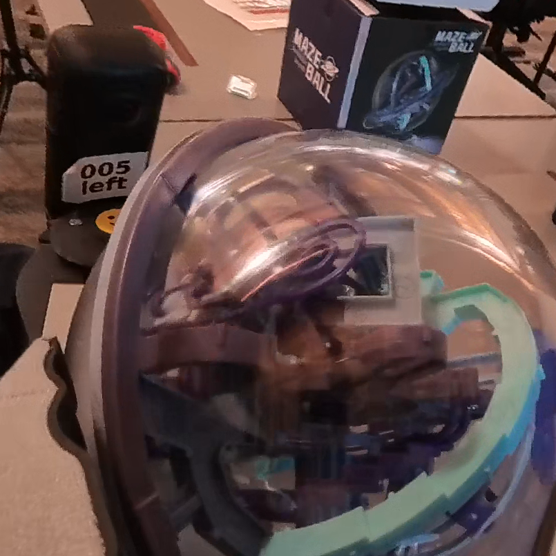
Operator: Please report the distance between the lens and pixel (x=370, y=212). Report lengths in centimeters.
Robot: approx. 13.9 centimeters
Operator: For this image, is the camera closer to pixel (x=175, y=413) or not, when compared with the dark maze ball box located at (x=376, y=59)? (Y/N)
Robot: Y
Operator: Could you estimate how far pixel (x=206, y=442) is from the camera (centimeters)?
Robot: approx. 11.6 centimeters
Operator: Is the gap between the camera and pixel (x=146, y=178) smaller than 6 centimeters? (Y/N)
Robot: N
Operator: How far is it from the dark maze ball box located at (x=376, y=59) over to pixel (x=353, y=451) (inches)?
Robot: approx. 23.6 inches
